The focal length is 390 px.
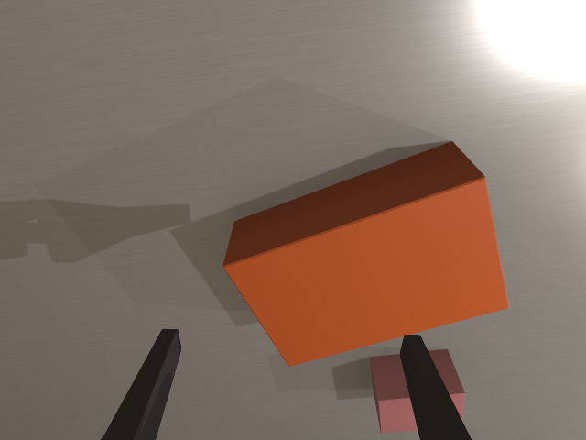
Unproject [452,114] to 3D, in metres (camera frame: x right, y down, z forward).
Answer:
(0.092, -0.061, 0.224)

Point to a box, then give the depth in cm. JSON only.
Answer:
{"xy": [372, 257], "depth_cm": 21.7}

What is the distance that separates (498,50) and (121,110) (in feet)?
0.688

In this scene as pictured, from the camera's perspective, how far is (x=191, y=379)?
0.355m

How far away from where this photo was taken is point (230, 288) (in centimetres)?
29.6

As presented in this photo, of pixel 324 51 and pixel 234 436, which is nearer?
pixel 324 51

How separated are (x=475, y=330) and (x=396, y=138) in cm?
18.3

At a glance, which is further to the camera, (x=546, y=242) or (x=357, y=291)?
(x=546, y=242)

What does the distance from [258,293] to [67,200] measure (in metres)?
0.142

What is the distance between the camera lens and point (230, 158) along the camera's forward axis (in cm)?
24.0

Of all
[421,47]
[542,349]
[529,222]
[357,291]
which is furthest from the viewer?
[542,349]

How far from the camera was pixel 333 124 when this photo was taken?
22.8 cm

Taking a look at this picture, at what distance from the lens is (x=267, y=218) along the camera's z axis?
0.247 metres

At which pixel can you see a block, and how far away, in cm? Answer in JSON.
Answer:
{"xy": [397, 393], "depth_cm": 30.3}

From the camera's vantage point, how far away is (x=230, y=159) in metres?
0.240

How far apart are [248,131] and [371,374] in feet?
0.795

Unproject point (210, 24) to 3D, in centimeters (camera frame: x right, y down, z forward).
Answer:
(-4.3, -10.0, 20.1)

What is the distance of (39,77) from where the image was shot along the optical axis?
0.216 metres

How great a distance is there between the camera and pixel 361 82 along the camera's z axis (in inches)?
8.48
